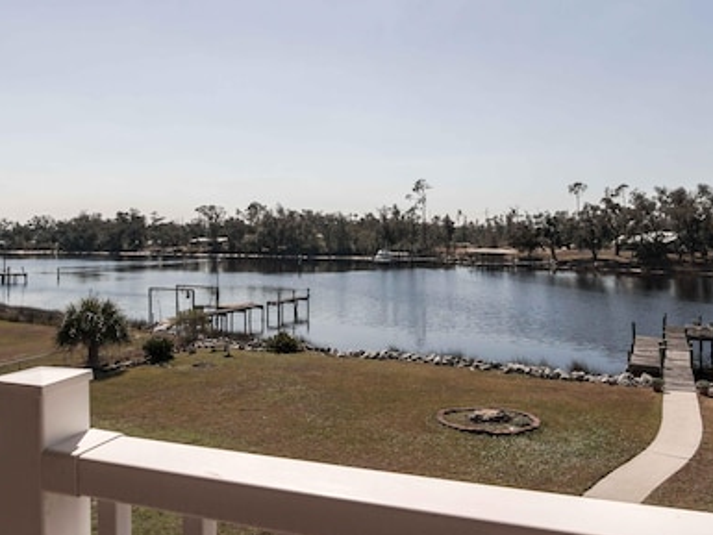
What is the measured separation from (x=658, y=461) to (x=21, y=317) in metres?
27.8

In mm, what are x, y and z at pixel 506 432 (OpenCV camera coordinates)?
(2949, 3256, 12782)

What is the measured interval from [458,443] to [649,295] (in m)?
38.7

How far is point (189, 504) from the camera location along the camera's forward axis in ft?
3.31

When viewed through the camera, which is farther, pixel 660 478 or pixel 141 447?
pixel 660 478

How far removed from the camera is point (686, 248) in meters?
64.7

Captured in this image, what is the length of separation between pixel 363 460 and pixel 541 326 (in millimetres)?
24699

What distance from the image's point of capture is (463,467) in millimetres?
10871

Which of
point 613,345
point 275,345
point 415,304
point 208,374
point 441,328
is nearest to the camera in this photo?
point 208,374

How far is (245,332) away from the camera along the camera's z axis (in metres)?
35.2

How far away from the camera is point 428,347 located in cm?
2938

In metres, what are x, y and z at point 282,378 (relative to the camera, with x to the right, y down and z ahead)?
(-2.10, 3.13, 17.97)

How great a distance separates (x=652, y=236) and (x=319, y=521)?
7022cm

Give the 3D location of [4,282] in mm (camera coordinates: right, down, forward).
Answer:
(-36501, 1552, 65228)

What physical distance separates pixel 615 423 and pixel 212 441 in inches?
328

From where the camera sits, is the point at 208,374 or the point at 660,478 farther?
the point at 208,374

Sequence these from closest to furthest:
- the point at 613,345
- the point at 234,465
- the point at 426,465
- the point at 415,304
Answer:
the point at 234,465 → the point at 426,465 → the point at 613,345 → the point at 415,304

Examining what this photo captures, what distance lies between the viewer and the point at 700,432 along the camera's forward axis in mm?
13102

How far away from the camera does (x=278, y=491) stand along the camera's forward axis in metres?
0.94

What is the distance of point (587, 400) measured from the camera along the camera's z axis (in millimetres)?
15916

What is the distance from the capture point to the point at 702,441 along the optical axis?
12.5 m

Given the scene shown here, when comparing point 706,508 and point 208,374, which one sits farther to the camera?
point 208,374

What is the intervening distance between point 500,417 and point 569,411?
2.02m
